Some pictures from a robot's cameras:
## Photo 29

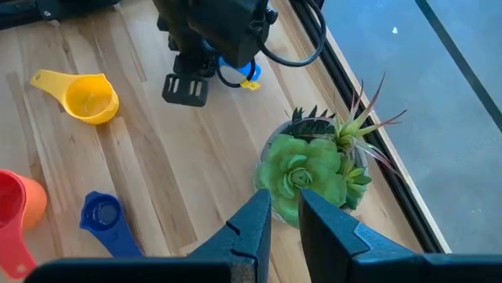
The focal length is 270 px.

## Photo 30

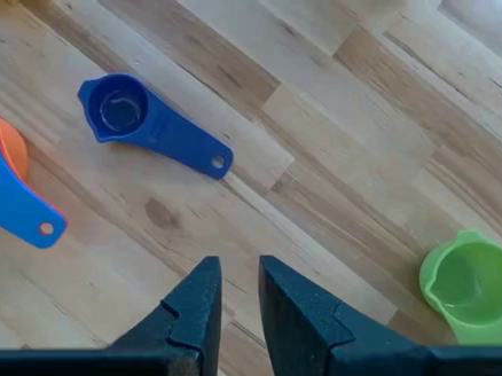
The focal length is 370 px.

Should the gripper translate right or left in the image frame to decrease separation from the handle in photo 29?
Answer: left
